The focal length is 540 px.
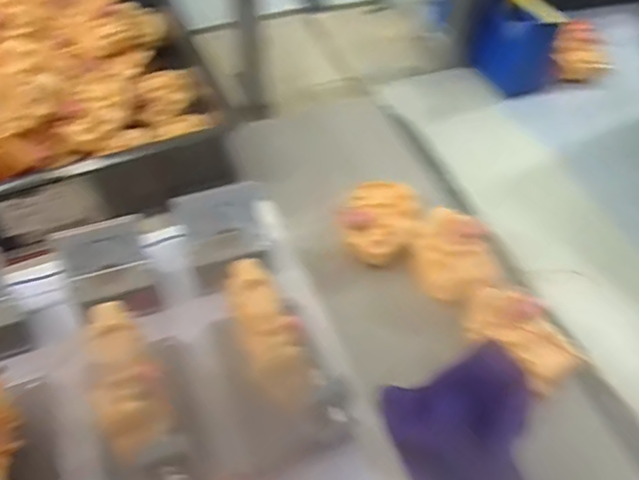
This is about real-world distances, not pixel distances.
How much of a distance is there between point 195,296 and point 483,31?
0.555 metres

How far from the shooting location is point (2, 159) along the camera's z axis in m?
0.530

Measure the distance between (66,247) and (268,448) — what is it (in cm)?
20.3

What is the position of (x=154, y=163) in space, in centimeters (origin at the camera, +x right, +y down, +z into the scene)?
(-16.8, -7.7, 53.8)

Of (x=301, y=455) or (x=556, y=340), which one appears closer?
(x=301, y=455)

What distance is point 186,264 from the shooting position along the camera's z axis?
1.354ft

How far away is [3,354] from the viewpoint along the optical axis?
1.257ft

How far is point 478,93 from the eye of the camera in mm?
746

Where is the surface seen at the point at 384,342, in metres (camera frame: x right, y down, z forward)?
(0.057, 0.092, 0.482)

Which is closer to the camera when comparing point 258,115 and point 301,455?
point 301,455

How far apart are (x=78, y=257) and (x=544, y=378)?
1.220 ft

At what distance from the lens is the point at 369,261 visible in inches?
20.39

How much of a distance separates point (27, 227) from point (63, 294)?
144 millimetres

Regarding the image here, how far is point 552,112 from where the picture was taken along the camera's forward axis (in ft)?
2.467

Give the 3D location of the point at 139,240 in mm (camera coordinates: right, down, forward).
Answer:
(-136, 0, 393)

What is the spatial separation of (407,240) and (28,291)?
1.123ft

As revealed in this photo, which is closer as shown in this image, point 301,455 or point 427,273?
point 301,455

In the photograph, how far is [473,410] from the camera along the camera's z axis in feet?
1.346

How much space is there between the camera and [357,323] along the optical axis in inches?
19.35

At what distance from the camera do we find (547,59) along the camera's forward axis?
2.405 feet

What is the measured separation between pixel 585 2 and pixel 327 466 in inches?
37.20

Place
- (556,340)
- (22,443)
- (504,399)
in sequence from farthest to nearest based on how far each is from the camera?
(556,340), (504,399), (22,443)

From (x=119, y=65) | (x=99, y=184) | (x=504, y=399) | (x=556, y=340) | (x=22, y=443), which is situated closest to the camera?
(x=22, y=443)
